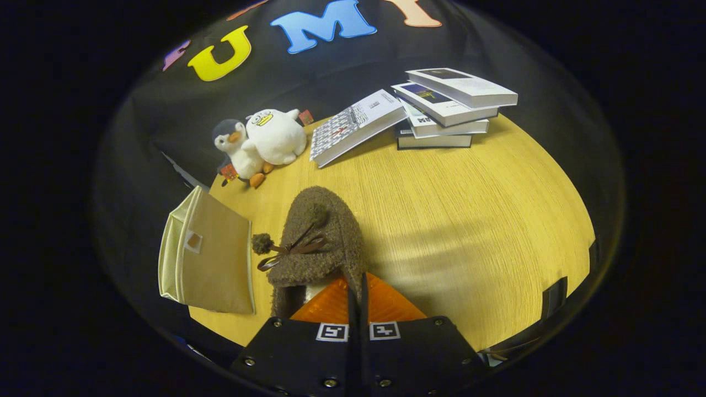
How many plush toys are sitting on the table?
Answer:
Two plush toys
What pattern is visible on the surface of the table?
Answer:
The table surface shows a fine, streaked wood grain.
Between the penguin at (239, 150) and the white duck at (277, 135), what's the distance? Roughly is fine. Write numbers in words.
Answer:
One hundred twenty-one millimetres.
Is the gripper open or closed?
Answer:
The gripper appears to be closed, with its two jaws nearly together.
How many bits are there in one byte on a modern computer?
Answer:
Eight bits
